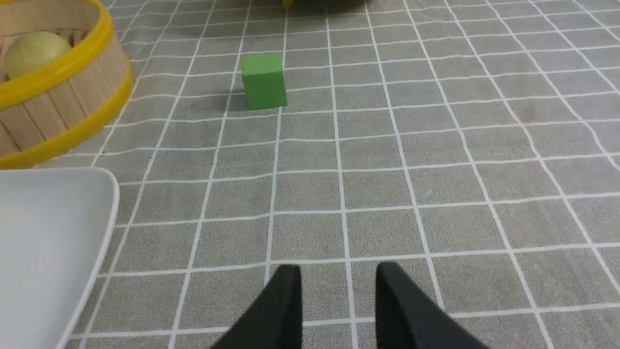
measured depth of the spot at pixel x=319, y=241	27.4 centimeters.
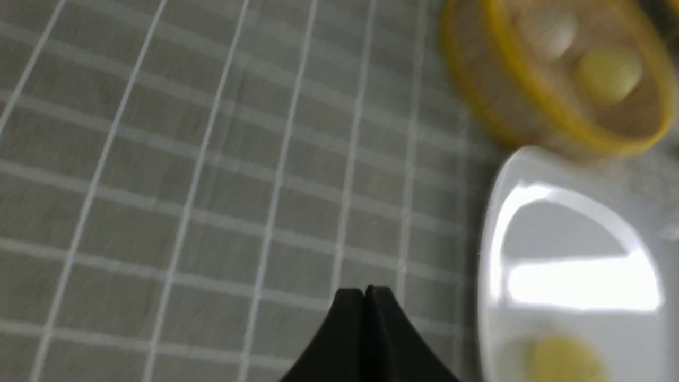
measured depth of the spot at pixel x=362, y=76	35.7 centimeters.
